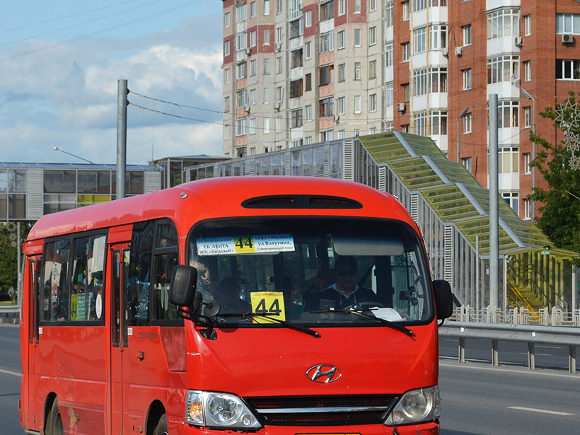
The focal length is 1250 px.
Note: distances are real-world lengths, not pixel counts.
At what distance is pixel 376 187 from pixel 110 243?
141ft

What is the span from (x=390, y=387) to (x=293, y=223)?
4.55 ft

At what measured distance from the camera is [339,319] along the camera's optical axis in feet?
28.3

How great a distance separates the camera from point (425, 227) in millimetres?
51555

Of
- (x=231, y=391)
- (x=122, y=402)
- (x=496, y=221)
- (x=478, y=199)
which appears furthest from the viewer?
(x=478, y=199)

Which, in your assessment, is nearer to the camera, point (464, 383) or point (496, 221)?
point (464, 383)

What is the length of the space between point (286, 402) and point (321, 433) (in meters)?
0.31

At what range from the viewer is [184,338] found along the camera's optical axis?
8.49m

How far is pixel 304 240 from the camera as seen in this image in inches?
351

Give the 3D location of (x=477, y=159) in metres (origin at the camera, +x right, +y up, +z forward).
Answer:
(11.16, 3.44, 74.92)

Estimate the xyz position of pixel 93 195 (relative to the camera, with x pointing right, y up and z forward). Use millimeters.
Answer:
(-11099, 1243, 70524)

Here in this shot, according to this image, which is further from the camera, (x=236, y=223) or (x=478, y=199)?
(x=478, y=199)

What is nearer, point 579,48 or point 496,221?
point 496,221

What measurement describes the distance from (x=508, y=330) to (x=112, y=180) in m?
46.9

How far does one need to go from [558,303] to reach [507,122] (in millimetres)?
23948

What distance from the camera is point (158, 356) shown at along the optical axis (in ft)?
29.7

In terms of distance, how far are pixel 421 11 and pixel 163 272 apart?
71988 mm

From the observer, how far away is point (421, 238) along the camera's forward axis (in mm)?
9435

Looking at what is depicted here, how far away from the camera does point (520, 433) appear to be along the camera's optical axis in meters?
13.7

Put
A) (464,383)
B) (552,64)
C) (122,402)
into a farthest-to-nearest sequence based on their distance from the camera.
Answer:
(552,64) → (464,383) → (122,402)

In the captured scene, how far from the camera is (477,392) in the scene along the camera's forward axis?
19.3 meters

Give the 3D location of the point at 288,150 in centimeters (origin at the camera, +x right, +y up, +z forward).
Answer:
(-8, 309, 5776)

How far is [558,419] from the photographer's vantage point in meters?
15.1
